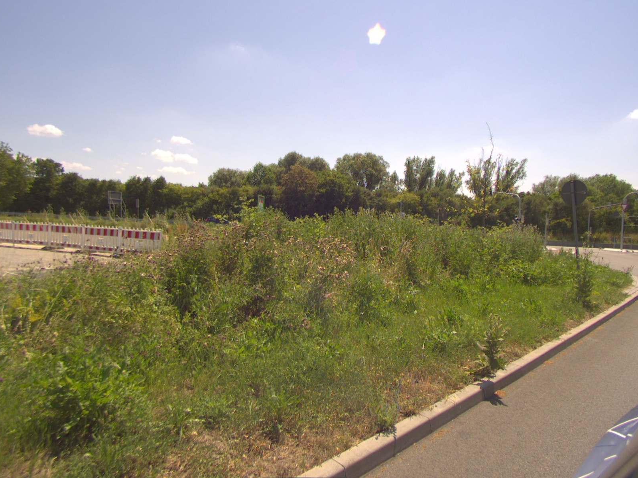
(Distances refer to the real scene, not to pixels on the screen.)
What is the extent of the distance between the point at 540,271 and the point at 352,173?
68.8m

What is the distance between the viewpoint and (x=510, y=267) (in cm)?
1104

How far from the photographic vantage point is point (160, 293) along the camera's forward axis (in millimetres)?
4922

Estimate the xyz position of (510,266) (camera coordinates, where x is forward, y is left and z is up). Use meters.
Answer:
(10.90, -5.16, -0.71)

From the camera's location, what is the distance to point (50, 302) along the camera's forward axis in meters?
4.15

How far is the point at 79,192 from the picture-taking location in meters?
70.6

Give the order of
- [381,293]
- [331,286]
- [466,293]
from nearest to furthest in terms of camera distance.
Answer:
1. [331,286]
2. [381,293]
3. [466,293]

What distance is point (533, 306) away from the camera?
6.99m

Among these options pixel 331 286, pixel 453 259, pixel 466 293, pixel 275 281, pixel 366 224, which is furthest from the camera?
pixel 366 224

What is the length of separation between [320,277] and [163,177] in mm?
69100

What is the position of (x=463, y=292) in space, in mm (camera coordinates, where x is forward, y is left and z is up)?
(7640, -2741, -988)

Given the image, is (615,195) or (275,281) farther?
(615,195)

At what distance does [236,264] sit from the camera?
5623 mm

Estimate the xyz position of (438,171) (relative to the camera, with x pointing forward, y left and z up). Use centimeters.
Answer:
(7378, -2203, 1197)

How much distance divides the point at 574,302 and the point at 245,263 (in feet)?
21.3

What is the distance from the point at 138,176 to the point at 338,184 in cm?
3526

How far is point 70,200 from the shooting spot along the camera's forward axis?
6846cm

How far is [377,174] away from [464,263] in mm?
65880

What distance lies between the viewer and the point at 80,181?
69409 millimetres

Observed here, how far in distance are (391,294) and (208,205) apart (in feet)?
205

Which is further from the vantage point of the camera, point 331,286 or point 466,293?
point 466,293

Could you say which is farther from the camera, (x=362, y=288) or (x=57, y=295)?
(x=362, y=288)

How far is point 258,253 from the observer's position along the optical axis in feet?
17.4
